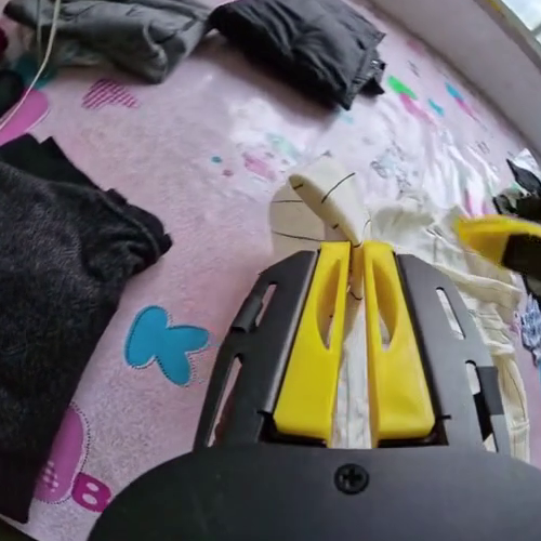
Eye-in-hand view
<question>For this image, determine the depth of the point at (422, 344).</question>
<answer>It's 74 millimeters away.</answer>
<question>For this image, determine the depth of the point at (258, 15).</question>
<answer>It's 498 millimeters away.</answer>
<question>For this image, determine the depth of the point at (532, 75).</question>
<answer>It's 1060 millimeters away.</answer>
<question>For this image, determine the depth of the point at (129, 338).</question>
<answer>It's 316 millimeters away.</answer>
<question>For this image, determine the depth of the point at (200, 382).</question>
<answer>It's 324 millimeters away.</answer>
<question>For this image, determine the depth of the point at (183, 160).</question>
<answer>It's 420 millimeters away.</answer>
